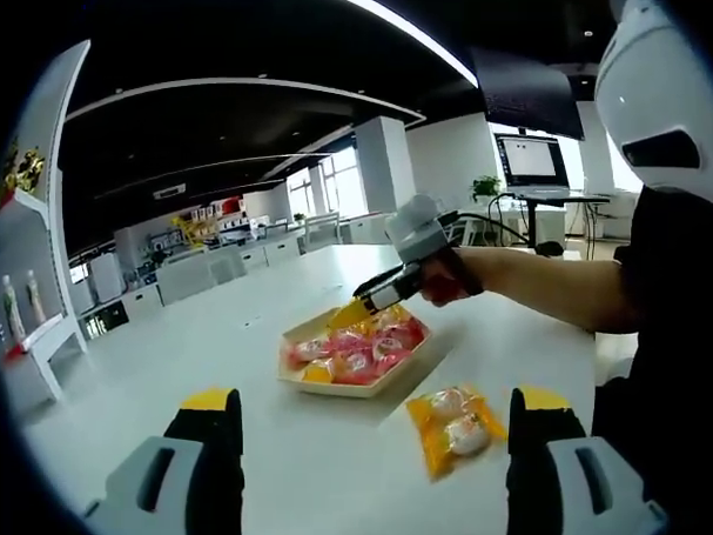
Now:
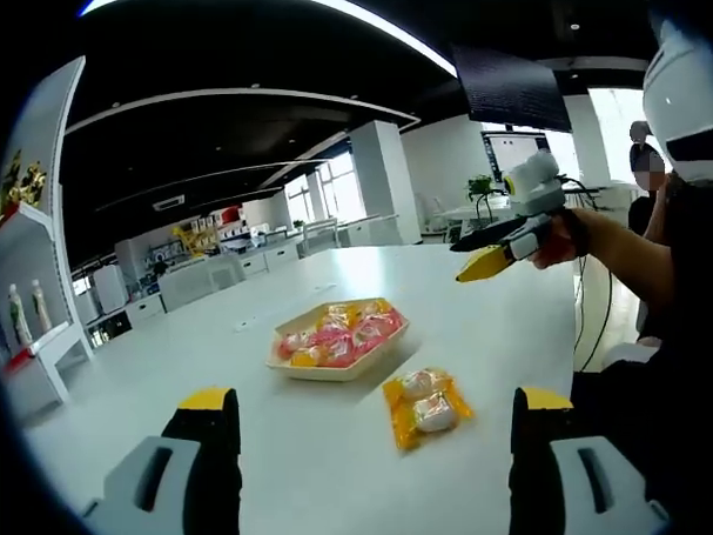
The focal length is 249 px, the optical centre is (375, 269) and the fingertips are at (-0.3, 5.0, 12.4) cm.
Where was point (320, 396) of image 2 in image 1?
[337, 414]
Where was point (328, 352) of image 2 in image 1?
[345, 364]
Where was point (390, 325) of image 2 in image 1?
[412, 336]
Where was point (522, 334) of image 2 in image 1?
[548, 348]
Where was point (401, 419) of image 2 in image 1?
[432, 442]
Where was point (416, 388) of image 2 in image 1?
[446, 408]
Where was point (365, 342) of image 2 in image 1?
[387, 356]
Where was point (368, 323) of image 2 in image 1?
[388, 335]
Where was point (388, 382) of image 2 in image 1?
[412, 400]
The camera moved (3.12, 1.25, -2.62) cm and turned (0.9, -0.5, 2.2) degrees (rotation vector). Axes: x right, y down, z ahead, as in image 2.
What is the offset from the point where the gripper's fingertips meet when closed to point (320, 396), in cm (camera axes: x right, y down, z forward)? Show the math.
Same point in image 1: (337, 414)
Lens distortion: too large to triangulate
Estimated depth ≈ 25.1 cm
Right of the camera ≈ -6.3 cm
Down from the camera ≈ 14.5 cm
From the fingertips = (right, down, depth) - fingertips = (-6.3, 14.5, 25.1) - (-0.3, 5.0, 12.4) = (-6.0, 9.5, 12.7) cm
Is that point where the fingertips would close? no
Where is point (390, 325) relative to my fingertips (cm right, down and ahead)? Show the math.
Same point in image 1: (412, 336)
Lens distortion: small
Corrected for the turn = (412, 336) rotated by (-0.9, 0.5, -2.2) degrees = (417, 339)
Parallax in x = 417 - 390 = 27 px
Pixels from centre = 417 - 375 = 42 px
Depth = (focal length × move right - pixels from centre × move ahead) / parallax = (249 × 3.12 - 42 × (-2.62)) / 27 = (776.88 - (-110.04)) / 27 = 886.92 / 27 = 32.8 cm
Right of the camera ≈ 2.1 cm
Down from the camera ≈ 7.5 cm
From the fingertips = (right, down, depth) - fingertips = (2.1, 7.5, 32.8) - (-0.3, 5.0, 12.4) = (2.4, 2.5, 20.4) cm
Is that point where the fingertips would close? no
